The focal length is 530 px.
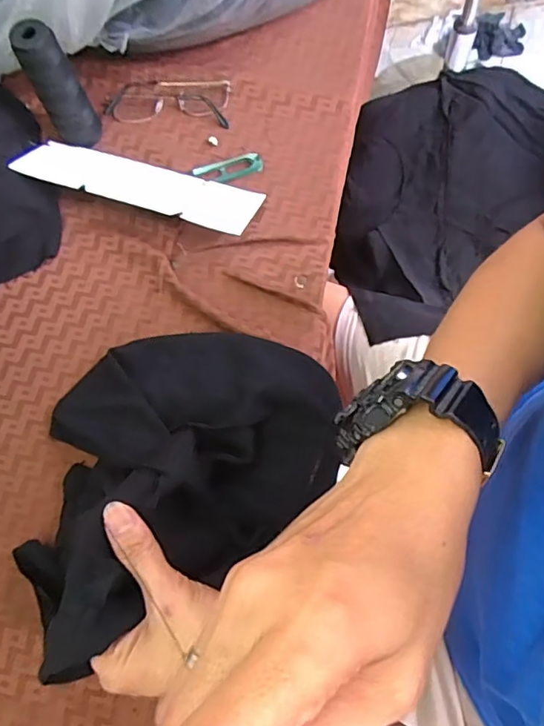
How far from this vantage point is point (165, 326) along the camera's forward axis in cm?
47.9

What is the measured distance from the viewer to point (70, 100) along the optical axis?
0.50 meters

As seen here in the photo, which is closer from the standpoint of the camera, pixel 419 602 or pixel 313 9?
pixel 419 602

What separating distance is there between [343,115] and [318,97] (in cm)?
3.2

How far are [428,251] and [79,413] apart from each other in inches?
16.99

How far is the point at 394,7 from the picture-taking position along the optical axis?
4.448 ft

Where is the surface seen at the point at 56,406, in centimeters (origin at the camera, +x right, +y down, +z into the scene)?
(-18.4, 3.7, 45.7)

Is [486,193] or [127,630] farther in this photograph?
[486,193]

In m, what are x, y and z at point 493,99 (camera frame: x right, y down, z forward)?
(0.287, -0.340, 0.678)

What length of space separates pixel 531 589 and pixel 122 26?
1.834 feet

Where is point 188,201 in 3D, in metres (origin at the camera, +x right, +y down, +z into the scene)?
(-0.077, -0.150, 0.494)

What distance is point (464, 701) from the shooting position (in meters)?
0.42

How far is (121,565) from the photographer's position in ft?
0.95

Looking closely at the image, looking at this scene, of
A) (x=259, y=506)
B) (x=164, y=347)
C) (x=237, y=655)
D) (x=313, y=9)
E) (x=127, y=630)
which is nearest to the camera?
(x=237, y=655)

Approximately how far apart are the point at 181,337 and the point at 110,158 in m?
0.21

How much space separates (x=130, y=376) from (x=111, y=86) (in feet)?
1.10

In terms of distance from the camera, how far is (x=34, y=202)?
1.657 feet

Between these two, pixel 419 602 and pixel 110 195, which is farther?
pixel 110 195

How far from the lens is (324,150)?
1.743ft

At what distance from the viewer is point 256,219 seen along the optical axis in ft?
1.67

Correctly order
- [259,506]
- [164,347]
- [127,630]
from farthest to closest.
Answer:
[164,347] → [259,506] → [127,630]

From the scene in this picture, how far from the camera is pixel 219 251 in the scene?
19.69 inches

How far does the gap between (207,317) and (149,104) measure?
0.25m
